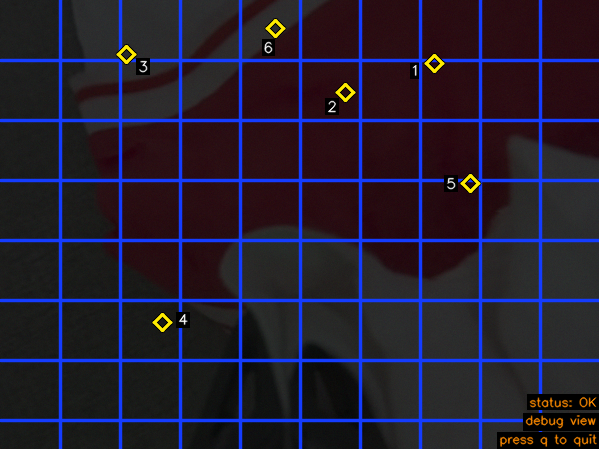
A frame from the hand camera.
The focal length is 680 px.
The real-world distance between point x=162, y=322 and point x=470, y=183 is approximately 9 cm.
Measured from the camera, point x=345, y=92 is 18 cm away.
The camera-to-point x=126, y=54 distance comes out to 20 cm.
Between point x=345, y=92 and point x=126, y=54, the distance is 7 cm.
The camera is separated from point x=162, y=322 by 18 cm.
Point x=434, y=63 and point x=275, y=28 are 4 cm apart.
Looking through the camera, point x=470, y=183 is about 17 cm away.
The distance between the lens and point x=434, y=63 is 18 cm.
